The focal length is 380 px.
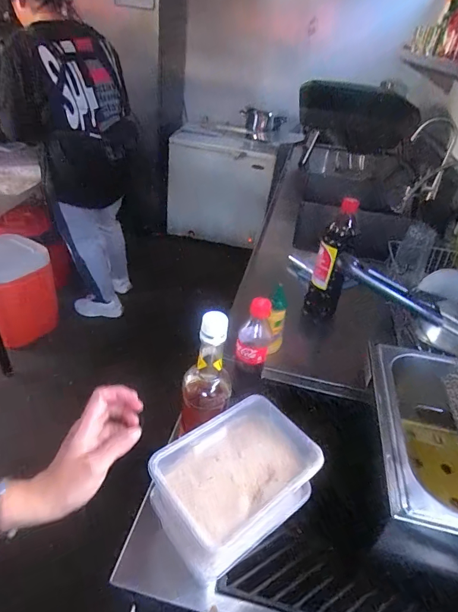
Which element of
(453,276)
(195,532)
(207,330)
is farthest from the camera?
(453,276)

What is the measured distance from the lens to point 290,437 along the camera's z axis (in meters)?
0.47

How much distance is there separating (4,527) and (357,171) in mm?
2262

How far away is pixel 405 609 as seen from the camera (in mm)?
447

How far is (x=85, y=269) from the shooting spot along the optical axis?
1.97 m

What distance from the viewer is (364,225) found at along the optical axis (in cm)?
133.2

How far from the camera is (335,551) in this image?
0.49 metres

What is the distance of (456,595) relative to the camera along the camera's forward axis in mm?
460

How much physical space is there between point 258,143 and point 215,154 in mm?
324

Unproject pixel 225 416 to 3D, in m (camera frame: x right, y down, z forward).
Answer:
(-0.004, 0.136, 0.474)

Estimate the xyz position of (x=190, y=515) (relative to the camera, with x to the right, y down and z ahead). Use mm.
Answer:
(-38, 205, 376)

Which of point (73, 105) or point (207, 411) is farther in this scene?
point (73, 105)

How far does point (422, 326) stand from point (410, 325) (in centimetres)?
5.2

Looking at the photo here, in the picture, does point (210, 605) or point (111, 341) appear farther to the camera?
point (111, 341)

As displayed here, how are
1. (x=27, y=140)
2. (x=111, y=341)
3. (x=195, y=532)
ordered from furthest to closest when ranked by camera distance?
(x=111, y=341) → (x=27, y=140) → (x=195, y=532)

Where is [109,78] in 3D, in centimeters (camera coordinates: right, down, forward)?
(-49.5, -94.4, 159.2)

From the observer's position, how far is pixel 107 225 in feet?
6.34

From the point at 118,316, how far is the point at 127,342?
0.18m

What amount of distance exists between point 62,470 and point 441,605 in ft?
1.52

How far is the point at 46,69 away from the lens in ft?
4.84

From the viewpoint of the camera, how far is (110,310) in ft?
7.07

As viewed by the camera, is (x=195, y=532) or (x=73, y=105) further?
(x=73, y=105)

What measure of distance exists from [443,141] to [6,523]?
8.033ft
